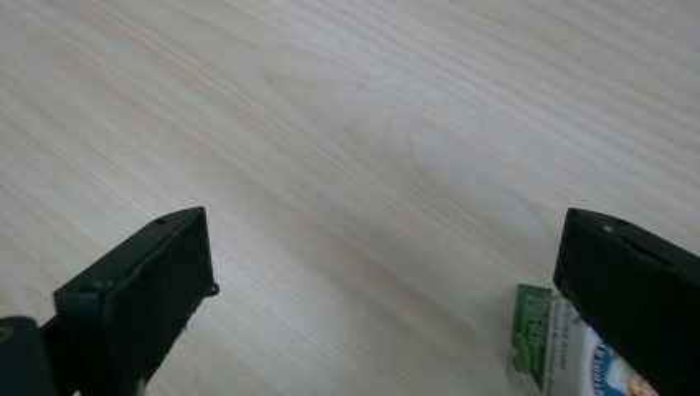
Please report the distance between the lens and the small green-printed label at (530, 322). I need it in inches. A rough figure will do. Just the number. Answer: 7
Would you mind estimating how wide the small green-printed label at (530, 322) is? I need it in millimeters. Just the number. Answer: 15
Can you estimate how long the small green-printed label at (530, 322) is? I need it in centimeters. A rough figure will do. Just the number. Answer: 4
